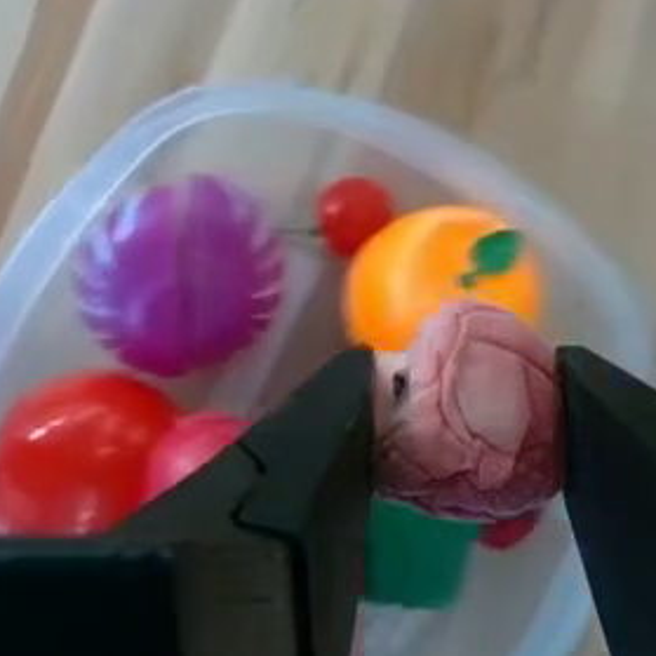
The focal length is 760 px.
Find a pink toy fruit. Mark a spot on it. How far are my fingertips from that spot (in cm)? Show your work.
Where the fingertips would meet: pixel (478, 388), depth ≈ 11.0 cm
Pink toy fruit: pixel (469, 410), depth ≈ 9.6 cm
Forward = object depth - fingertip depth = 9.6 - 11.0 = -1.4 cm
Right of the fingertips ≈ -0.2 cm
Down from the fingertips ≈ 0.0 cm
Total distance = sqrt(forward^2 + right^2 + down^2) = sqrt((-1.4)^2 + (-0.2)^2 + 0.0^2) = 1.4 cm
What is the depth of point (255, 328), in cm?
20.5
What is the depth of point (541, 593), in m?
0.22
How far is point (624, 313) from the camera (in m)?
0.24
